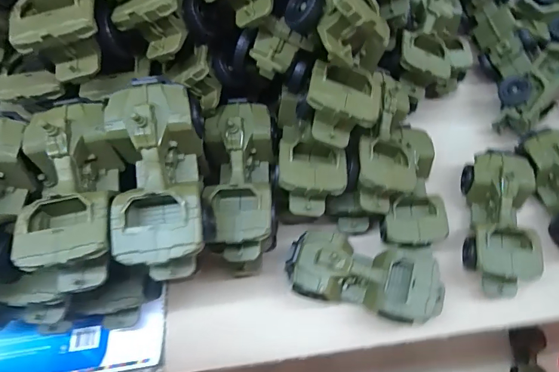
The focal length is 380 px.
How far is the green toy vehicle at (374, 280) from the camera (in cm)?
48.2
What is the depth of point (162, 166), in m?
0.335
